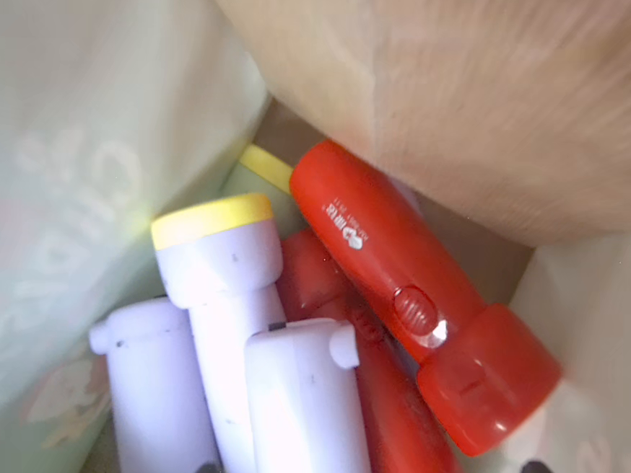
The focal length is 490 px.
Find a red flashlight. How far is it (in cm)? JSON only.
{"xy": [490, 373], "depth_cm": 15.9}
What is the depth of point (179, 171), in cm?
18.4
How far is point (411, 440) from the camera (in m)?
0.168
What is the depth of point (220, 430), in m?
0.175
